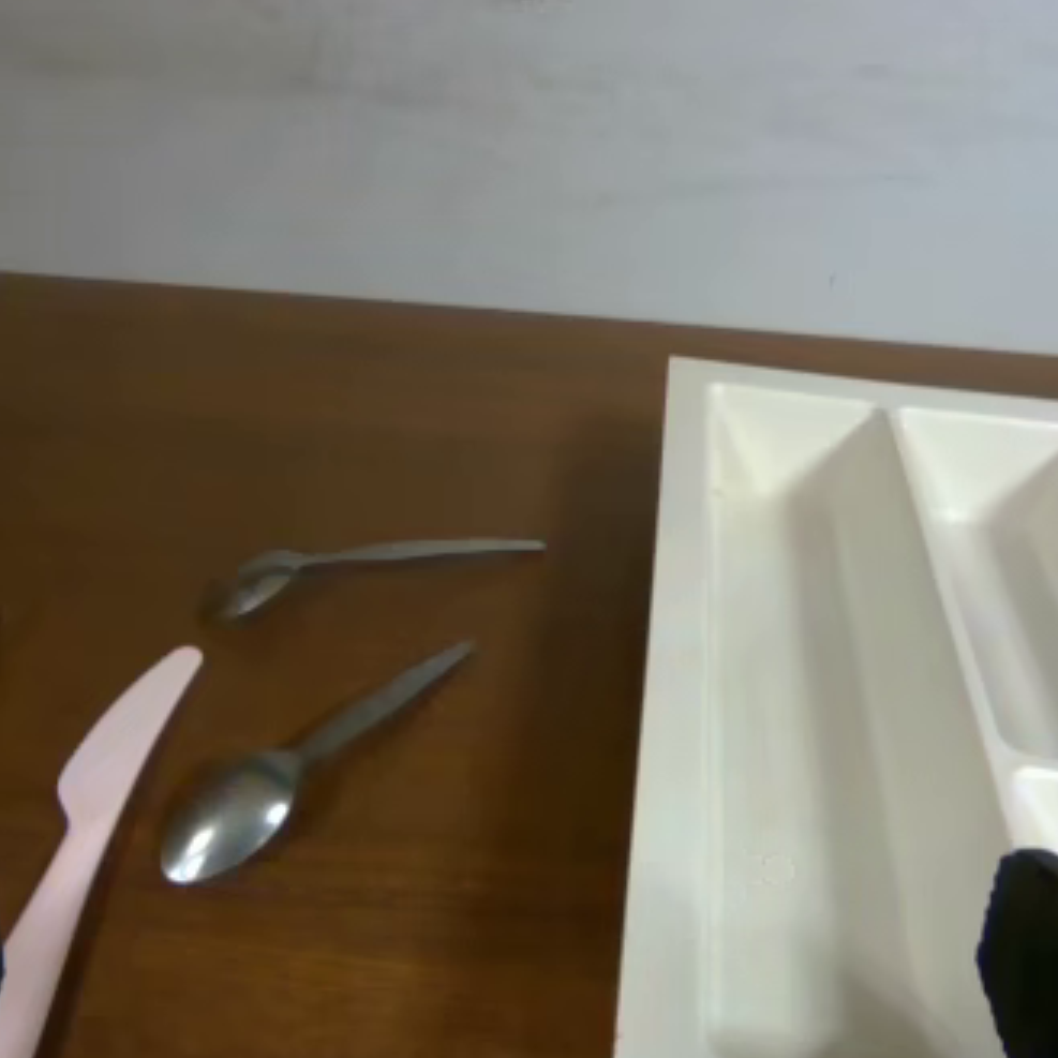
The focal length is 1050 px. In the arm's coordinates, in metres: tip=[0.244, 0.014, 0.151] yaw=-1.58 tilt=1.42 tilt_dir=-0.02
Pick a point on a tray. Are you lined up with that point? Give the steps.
Tray: at (992, 586)
Spot straight below the gripper: below the picture
Error right in the picture ≈ 0.204 m
Error up in the picture ≈ 0.273 m
Picture right, in the arm's axes = (cos(yaw), sin(yaw)) = (cos(-1.58), sin(-1.58)) = (-0.009, -1.000)
Picture up, in the arm's axes = (-sin(yaw), cos(yaw)) = (1.000, -0.009)
Move = error right × picture right + error up × picture up = 0.204 × (-0.009, -1.000) + 0.273 × (1.000, -0.009) = (0.271, -0.206) m
Target = tip + move = (0.244, 0.014) + (0.271, -0.206) = (0.515, -0.192) m
Length of the move = √(0.271² + (-0.206)²) = 0.340 m
Lined up (within 0.02 m)? 0.340 ≥ 0.02, so no
